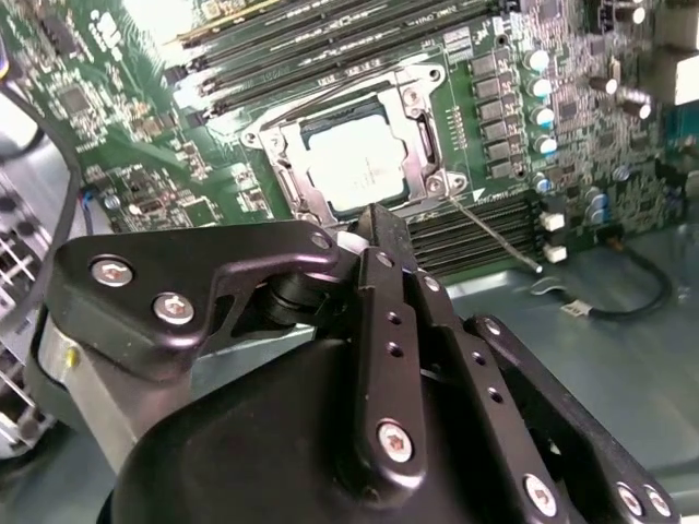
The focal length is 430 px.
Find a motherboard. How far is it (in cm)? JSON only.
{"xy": [208, 111], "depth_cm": 21.1}
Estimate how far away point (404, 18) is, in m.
0.19
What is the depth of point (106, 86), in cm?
20.7
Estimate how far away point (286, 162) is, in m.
0.22
